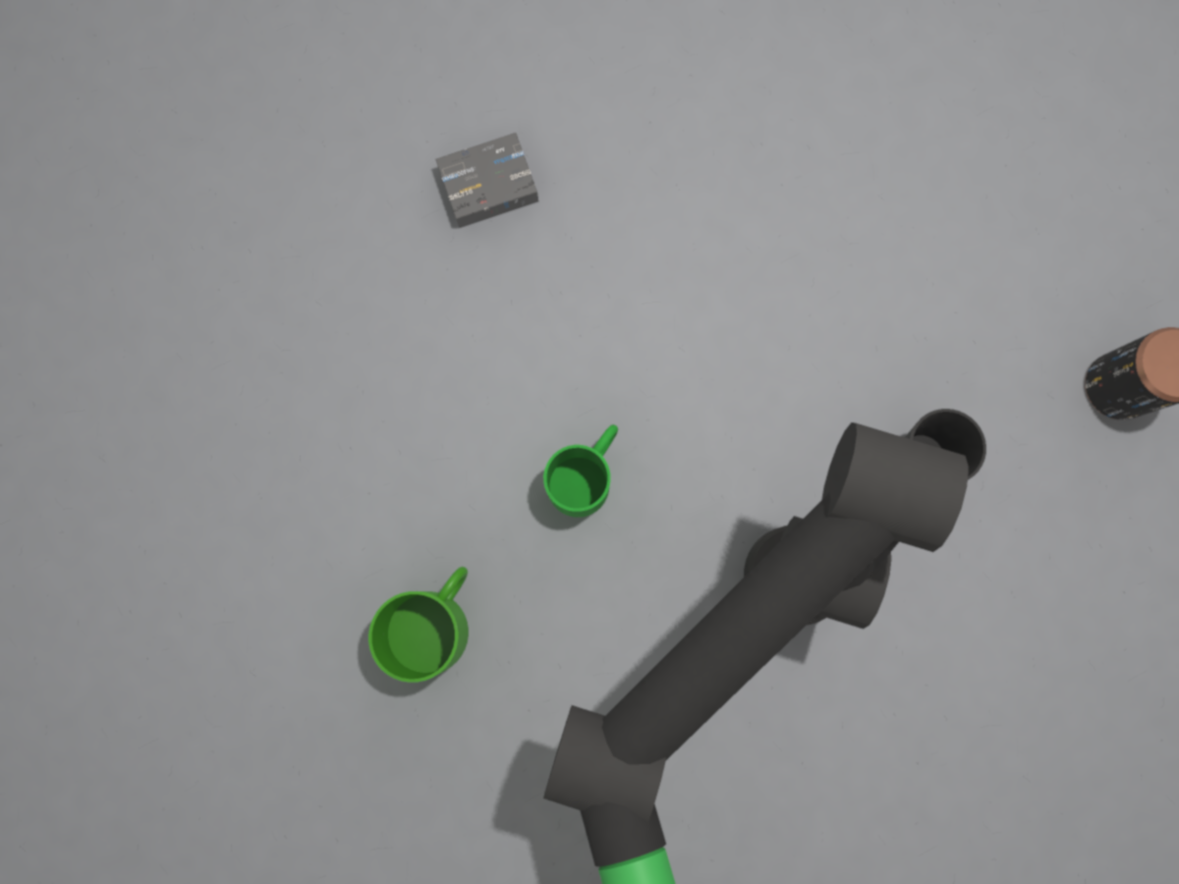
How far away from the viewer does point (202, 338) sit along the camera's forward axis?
1080 millimetres

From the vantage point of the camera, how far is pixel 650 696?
78.3 centimetres

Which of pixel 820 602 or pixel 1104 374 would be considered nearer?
pixel 820 602

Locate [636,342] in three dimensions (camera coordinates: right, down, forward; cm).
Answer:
(5.0, -10.8, 107.7)

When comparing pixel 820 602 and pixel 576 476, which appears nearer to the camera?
pixel 820 602

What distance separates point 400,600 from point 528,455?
200mm

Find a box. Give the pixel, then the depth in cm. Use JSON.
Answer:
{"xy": [487, 180], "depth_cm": 107.5}

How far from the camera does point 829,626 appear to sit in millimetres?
1031

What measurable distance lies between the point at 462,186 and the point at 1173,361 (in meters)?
0.736

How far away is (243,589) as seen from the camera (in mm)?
1039

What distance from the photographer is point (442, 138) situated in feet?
3.652

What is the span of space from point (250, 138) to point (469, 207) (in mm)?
268

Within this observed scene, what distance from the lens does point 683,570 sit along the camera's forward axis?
104.0 centimetres

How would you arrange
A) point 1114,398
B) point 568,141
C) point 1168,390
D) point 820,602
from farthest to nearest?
1. point 568,141
2. point 1114,398
3. point 1168,390
4. point 820,602

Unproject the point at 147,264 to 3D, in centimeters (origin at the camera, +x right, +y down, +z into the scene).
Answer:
(-48.4, -19.4, 109.2)

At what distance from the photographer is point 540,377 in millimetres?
1072

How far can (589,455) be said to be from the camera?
1.017 metres

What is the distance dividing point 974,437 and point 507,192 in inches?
21.48
